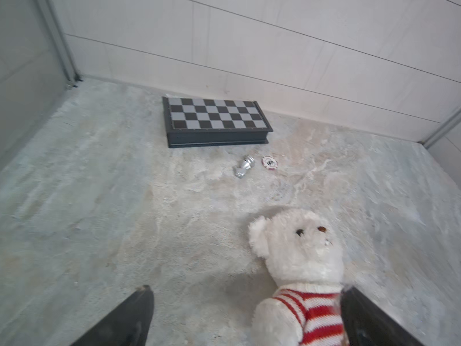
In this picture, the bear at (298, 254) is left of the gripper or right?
right

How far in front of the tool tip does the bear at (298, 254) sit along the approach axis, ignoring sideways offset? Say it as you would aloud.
five inches

